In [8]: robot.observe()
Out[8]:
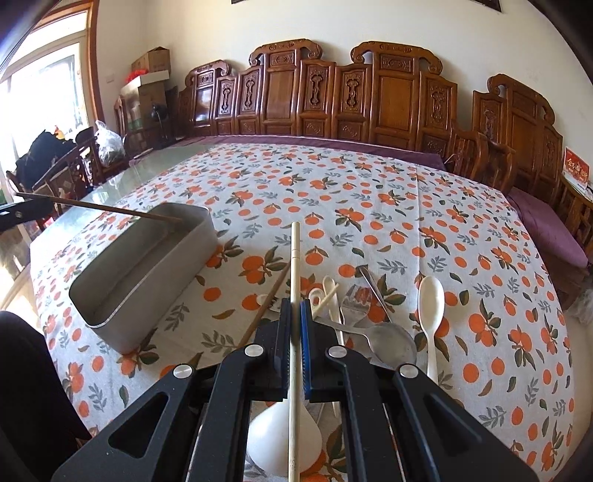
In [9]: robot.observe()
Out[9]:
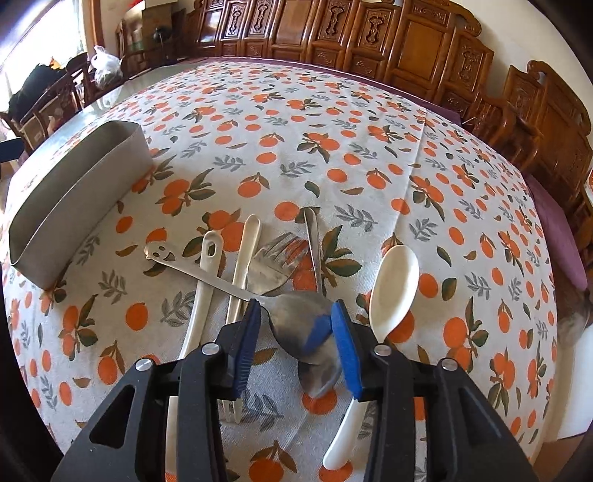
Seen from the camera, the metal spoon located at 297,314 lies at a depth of 12.9 cm.
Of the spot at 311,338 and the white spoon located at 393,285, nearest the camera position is the spot at 311,338.
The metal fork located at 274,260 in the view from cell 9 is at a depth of 15.9 cm.
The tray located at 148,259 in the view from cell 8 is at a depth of 29.3 cm.
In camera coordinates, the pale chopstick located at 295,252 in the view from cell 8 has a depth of 14.5 cm.
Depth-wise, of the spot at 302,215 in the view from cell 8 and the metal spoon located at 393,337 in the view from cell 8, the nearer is the metal spoon located at 393,337 in the view from cell 8.
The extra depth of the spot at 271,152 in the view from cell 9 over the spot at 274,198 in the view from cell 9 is 3.8 cm.
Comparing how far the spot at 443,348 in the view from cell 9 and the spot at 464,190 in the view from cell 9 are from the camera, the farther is the spot at 464,190 in the view from cell 9.
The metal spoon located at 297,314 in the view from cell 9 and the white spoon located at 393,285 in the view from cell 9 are 7.0 cm apart.
